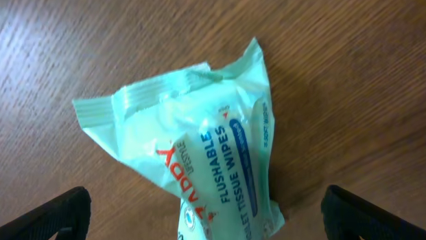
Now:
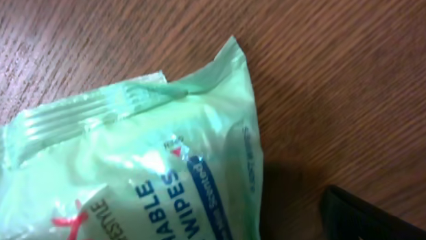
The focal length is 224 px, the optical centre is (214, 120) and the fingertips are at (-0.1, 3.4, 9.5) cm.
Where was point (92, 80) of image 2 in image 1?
[146, 65]
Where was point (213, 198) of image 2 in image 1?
[243, 145]
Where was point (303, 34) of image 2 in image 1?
[305, 38]
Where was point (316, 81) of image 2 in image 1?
[312, 72]
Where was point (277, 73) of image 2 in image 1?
[285, 66]
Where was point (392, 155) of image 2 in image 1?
[363, 127]
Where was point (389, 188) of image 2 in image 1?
[361, 152]
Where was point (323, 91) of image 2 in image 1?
[317, 80]
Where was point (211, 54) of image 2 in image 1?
[238, 49]
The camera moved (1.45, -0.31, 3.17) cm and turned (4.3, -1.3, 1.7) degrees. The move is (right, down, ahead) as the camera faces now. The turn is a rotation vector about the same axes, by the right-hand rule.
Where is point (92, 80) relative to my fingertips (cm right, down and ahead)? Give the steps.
Match in image 1: (146, 65)
Lens distortion: small
With the camera's turn undone = (146, 65) rotated by (-4.3, 1.3, -1.7) degrees = (151, 85)
Parallax in x = 151 - 92 = 59 px
Pixels from centre = 151 - 214 = -63 px
Depth = (focal length * move right - pixels from centre * move ahead) / parallax = (224 * 1.45 - (-63) * 3.17) / 59 = (324.8 - (-199.71)) / 59 = 524.51 / 59 = 8.9 cm
Right of the camera = (x - centre x) * depth / focal length = (92 - 214) * 8.9 / 224 = -4.8 cm
Down from the camera = (y - centre y) * depth / focal length = (80 - 120) * 8.9 / 224 = -1.6 cm
From the fingertips = (right, down, depth) - fingertips = (-4.8, -1.6, 8.9) - (-0.1, 3.4, 9.5) = (-4.7, -5.0, -0.6) cm
If I closed now, would that point be between the fingertips? no
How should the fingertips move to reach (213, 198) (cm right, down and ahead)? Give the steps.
Match in image 1: (243, 145)
Lens distortion: small
With the camera's turn undone = (243, 145) rotated by (-4.3, 1.3, -1.7) degrees = (250, 161)
Parallax in x = 250 - 213 = 37 px
Pixels from centre = 250 - 214 = 36 px
Depth = (focal length * move right - pixels from centre * move ahead) / parallax = (224 * 1.45 - 36 * 3.17) / 37 = (324.8 - 114.12) / 37 = 210.68 / 37 = 5.7 cm
Right of the camera = (x - centre x) * depth / focal length = (213 - 214) * 5.7 / 224 = 0.0 cm
Down from the camera = (y - centre y) * depth / focal length = (198 - 120) * 5.7 / 224 = 2.0 cm
From the fingertips = (right, down, depth) - fingertips = (0.0, 2.0, 5.7) - (-0.1, 3.4, 9.5) = (0.1, -1.4, -3.8) cm
If I closed now, would that point be between the fingertips? no
